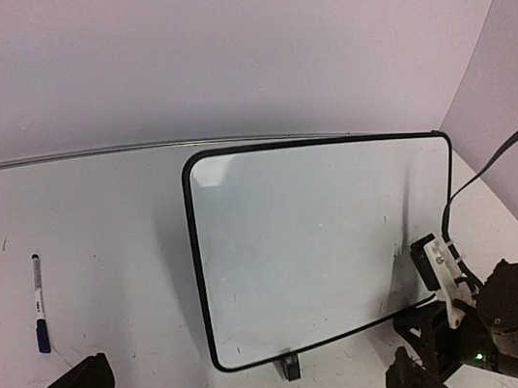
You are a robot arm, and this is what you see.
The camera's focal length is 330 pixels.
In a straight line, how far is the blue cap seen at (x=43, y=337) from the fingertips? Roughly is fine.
327 mm

